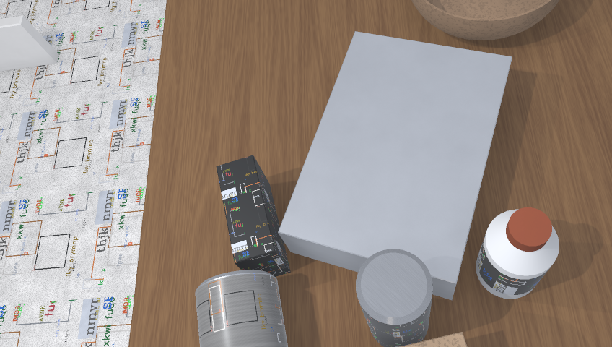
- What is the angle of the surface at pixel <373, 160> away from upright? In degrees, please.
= 90
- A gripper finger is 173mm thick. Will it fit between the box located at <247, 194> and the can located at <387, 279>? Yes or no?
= No
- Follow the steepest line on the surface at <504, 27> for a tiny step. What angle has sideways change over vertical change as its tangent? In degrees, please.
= 4
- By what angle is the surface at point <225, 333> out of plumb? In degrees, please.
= 83
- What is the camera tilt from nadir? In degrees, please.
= 28
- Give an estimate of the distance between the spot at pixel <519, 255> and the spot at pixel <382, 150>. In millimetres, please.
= 154
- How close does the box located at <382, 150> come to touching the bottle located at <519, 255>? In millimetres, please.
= 13
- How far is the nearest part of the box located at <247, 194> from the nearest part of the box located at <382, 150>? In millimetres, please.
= 5
